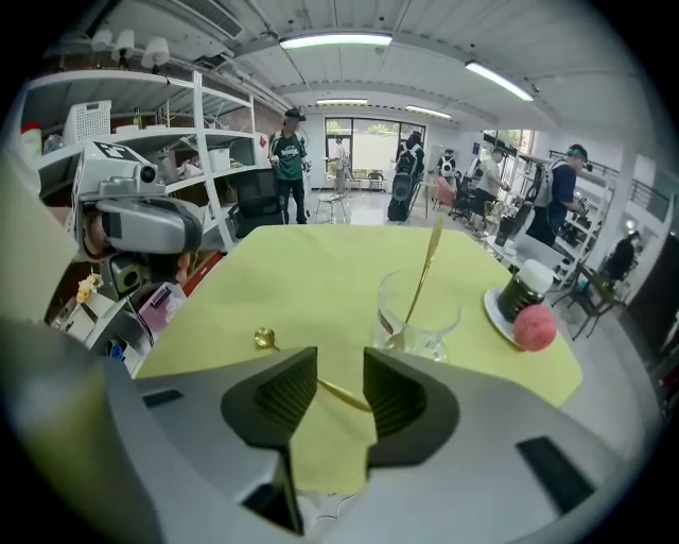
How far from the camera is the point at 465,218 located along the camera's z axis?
9.841ft

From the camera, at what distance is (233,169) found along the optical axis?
1.28 meters

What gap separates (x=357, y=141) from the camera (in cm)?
365.1

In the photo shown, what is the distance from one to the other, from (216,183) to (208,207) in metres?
0.89

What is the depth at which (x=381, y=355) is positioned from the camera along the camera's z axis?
0.308ft

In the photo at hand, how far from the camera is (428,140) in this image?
3.22 meters

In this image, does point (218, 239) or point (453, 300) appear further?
point (218, 239)

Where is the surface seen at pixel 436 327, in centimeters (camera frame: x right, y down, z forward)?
(14.5, 8.8, 21.3)

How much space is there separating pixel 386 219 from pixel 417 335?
2.92 m

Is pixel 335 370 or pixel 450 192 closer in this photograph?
pixel 335 370

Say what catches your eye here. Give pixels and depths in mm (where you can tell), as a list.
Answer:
- cup (416,315): 236 mm
- flat spoon (336,391): 151 mm
- upright spoon (428,254)

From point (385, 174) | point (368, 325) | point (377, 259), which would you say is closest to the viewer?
point (368, 325)

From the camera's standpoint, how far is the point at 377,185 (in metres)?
4.17

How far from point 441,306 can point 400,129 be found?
17.335ft

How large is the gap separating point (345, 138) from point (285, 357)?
5024 mm

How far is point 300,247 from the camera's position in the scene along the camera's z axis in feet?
1.35

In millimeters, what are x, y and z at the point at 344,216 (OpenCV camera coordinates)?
(69, -974, 2859)

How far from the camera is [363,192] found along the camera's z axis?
4.23 meters
